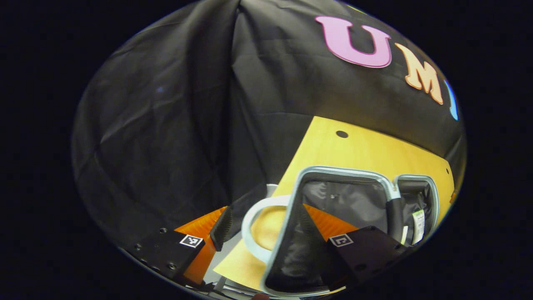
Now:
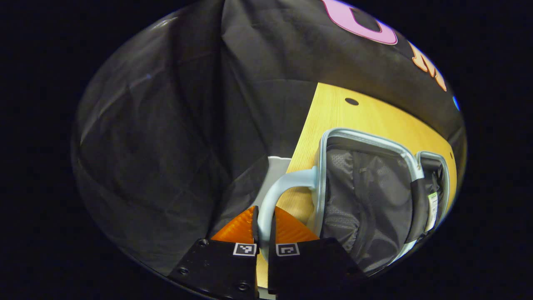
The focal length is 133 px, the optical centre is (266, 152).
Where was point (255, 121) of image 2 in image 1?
[257, 150]
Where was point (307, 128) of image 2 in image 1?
[295, 159]
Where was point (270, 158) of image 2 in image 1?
[268, 185]
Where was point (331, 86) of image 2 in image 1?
[325, 120]
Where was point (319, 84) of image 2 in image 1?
[314, 117]
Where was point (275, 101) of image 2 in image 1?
[275, 133]
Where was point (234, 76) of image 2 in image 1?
[240, 108]
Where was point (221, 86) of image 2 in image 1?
[229, 117]
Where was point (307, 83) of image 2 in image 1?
[304, 116]
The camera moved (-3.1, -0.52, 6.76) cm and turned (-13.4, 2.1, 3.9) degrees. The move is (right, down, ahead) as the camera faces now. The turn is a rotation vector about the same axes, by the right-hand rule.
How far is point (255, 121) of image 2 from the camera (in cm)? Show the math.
Match in image 1: (257, 150)
Lens distortion: small
Corrected for the turn = (257, 150) rotated by (13.4, -2.1, -3.9) degrees = (251, 119)
Shift in x = 251 - 255 = -4 px, too small to triangulate
Depth ≈ 68.1 cm
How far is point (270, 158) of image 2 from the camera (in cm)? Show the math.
Match in image 1: (268, 185)
Lens distortion: too large to triangulate
Depth ≈ 98.0 cm
